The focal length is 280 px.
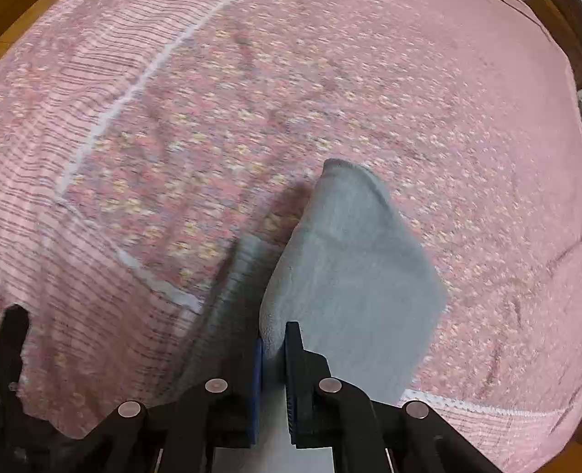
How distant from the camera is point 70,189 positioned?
164mm

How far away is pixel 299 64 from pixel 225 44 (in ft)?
0.24

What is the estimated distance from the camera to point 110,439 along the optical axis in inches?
1.78

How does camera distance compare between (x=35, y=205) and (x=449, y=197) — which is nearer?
(x=35, y=205)

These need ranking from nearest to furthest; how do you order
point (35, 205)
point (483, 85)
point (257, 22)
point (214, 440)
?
point (214, 440)
point (35, 205)
point (257, 22)
point (483, 85)

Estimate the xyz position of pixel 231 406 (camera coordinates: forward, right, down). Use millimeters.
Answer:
(68, -17, 48)

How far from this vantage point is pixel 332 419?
0.07 meters

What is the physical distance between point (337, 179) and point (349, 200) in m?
0.01

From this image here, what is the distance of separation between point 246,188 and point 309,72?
5.30 inches

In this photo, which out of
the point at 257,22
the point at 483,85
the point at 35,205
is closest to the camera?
the point at 35,205

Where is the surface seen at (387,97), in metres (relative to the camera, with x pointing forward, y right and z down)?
(0.256, 0.101, -0.145)

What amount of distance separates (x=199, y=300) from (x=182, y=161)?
0.10 meters

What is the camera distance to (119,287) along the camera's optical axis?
0.529ft

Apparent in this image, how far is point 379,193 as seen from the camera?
179 mm

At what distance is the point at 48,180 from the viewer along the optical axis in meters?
0.15

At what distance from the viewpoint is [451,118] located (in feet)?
0.94

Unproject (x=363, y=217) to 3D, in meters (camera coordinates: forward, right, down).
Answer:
(0.176, 0.046, -0.012)

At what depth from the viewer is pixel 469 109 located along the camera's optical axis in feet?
0.99

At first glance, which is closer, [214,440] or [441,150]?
[214,440]

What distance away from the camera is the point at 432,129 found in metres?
0.27

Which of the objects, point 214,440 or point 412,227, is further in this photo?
point 412,227

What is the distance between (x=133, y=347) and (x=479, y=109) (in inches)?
19.16

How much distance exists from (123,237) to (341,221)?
141mm
